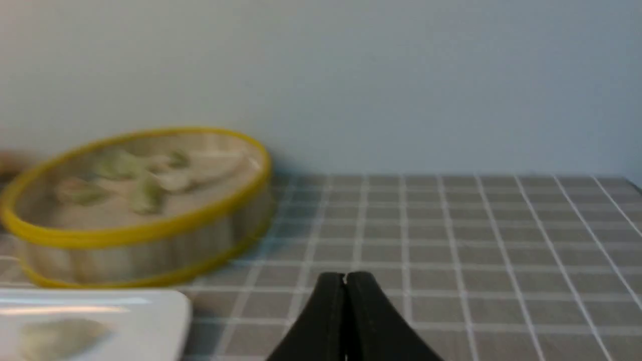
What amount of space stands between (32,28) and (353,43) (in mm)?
396

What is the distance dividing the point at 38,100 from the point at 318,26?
392 millimetres

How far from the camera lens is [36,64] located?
58.6 cm

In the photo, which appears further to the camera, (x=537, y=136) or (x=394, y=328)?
(x=537, y=136)

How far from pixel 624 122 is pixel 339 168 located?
35.2 centimetres

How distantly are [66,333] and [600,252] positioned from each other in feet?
1.572

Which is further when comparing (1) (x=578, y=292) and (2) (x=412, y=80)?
(2) (x=412, y=80)

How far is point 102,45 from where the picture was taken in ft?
1.853

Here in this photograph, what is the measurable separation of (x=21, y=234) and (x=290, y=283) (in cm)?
24.0

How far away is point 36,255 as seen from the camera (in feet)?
1.326

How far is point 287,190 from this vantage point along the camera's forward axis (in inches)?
23.10

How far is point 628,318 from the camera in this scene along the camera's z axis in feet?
1.202

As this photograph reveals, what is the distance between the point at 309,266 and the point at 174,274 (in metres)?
0.125

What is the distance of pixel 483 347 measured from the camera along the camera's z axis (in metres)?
0.346

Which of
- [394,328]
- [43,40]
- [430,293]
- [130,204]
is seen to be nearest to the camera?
[394,328]

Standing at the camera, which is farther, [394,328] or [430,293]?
[430,293]

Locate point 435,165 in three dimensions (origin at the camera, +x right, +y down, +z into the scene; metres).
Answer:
(0.139, -0.031, 0.603)

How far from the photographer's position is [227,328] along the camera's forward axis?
14.68 inches

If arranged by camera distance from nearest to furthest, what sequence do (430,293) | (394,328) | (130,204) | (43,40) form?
(394,328) → (430,293) → (130,204) → (43,40)

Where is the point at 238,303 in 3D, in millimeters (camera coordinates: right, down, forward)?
(-81, 100, 399)

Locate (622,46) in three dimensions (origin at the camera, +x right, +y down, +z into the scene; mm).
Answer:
(324, -158, 506)

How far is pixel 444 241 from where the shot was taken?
0.472m

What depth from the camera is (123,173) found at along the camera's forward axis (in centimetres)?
55.6
